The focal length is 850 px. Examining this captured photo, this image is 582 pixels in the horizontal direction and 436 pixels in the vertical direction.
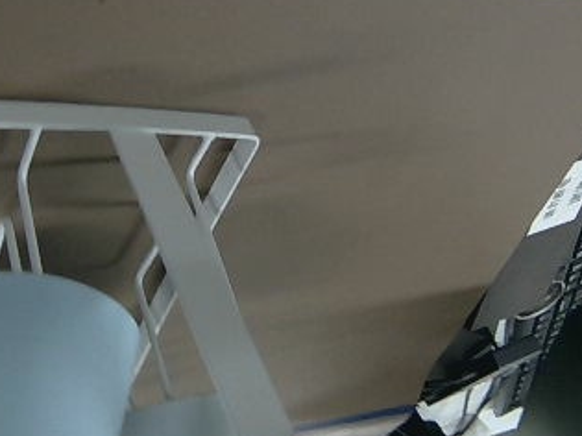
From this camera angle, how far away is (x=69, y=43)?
31.5cm

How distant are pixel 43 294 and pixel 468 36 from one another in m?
0.248

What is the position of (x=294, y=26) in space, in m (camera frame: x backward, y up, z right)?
(-0.360, 0.082, 0.002)

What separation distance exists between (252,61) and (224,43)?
1.9 centimetres

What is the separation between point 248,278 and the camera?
49.1cm

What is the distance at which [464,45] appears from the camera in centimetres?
42.0

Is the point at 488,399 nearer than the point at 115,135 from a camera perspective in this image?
No

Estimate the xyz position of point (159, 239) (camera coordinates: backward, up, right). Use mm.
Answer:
(-309, -8, -47)

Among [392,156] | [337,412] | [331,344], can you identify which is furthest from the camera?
[337,412]

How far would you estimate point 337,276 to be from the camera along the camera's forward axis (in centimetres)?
53.4

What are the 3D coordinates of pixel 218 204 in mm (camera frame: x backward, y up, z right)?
(-412, 7, -35)

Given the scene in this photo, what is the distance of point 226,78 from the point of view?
365 millimetres

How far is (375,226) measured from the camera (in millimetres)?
510

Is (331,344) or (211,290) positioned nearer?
(211,290)

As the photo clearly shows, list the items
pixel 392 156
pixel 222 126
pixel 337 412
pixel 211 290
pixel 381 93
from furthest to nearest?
pixel 337 412 > pixel 392 156 > pixel 381 93 > pixel 222 126 > pixel 211 290

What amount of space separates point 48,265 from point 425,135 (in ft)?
0.682

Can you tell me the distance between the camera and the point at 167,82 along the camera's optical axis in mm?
351

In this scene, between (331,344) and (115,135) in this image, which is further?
(331,344)

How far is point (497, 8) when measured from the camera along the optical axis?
0.411m

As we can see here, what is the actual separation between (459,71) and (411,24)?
54 mm

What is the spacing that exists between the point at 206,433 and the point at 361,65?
17.7cm

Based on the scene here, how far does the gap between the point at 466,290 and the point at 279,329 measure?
0.515 feet

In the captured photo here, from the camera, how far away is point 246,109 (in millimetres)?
386
